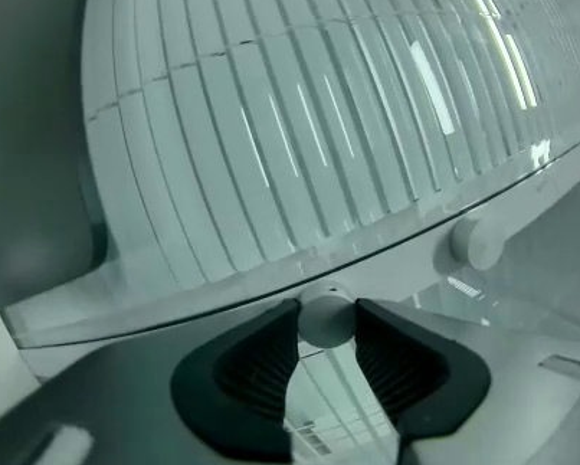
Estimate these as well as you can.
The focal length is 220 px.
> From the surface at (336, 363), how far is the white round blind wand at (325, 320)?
approximately 2.8 inches
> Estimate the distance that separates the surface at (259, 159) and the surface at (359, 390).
approximately 7.7 inches
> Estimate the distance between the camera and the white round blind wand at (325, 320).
approximately 4.4 inches
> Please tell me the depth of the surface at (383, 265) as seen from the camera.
approximately 4.3 inches
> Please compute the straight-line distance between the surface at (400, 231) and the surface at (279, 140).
approximately 3.8 inches
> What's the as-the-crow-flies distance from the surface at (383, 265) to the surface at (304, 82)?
approximately 4.7 inches
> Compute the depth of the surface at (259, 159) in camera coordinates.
approximately 4.9 inches
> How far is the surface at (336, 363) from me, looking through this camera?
approximately 6.0 inches
